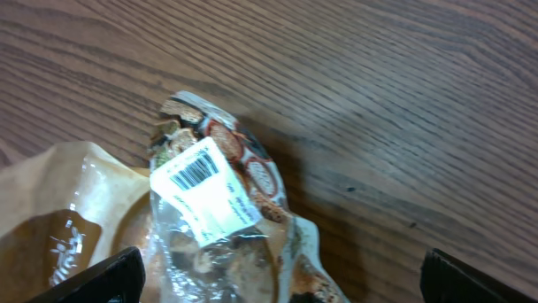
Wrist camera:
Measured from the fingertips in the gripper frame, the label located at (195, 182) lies 39 mm to the left, 6 mm up and 44 mm forward.
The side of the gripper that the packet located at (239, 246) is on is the left.
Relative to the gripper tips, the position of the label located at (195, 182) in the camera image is higher.
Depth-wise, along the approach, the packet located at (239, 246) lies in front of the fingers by 37 mm.
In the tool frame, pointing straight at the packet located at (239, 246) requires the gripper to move down.
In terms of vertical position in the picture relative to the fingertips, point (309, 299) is further down.
